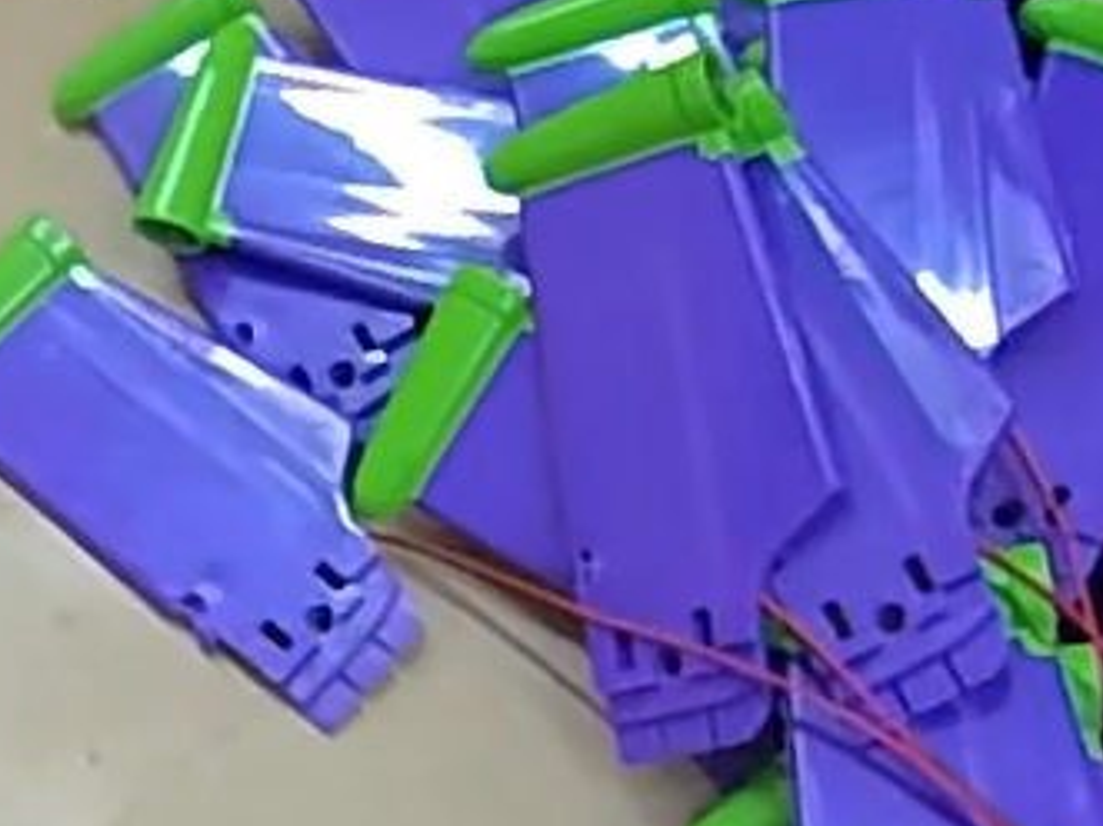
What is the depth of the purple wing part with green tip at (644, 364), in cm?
27.7
